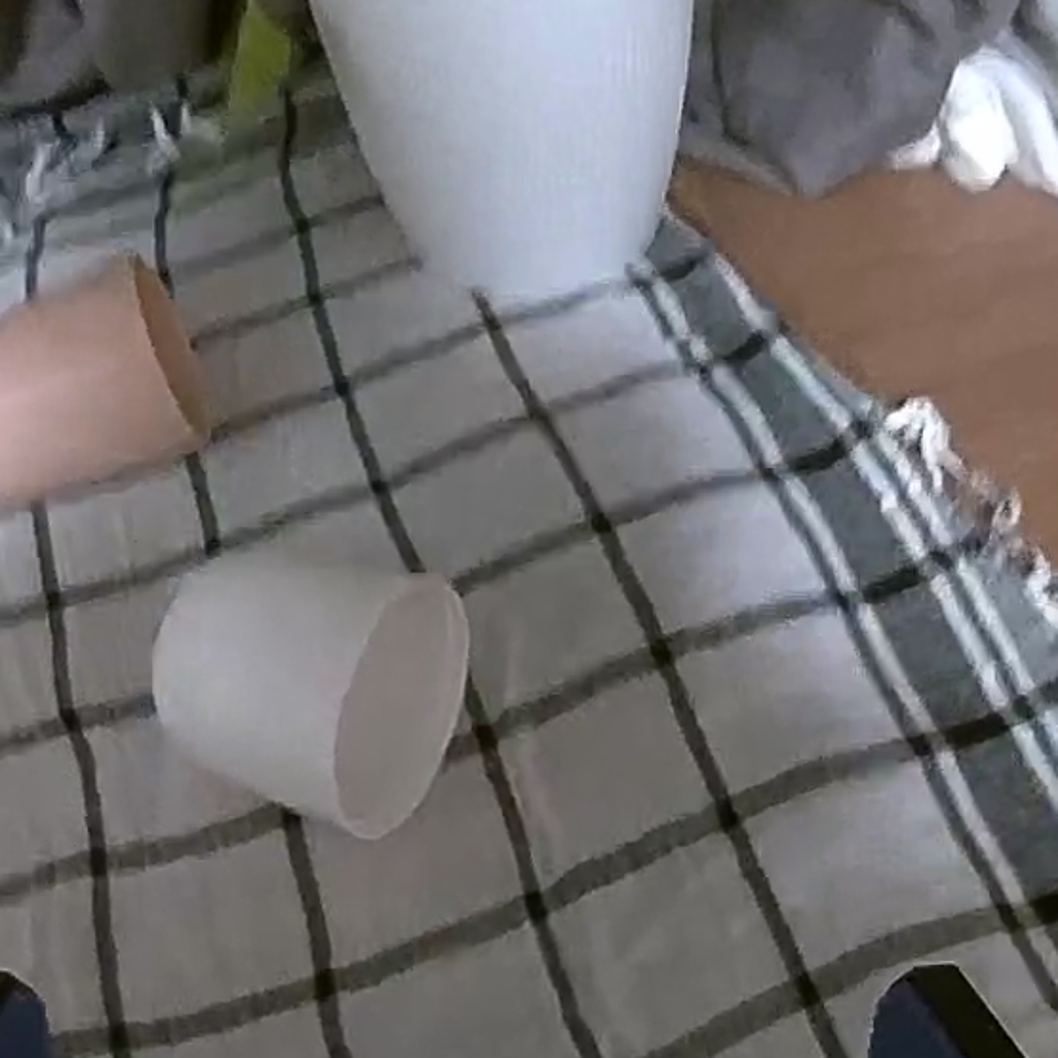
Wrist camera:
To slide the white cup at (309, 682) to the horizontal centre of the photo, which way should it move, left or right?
right
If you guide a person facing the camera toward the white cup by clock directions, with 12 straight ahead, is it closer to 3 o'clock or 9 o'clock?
3 o'clock
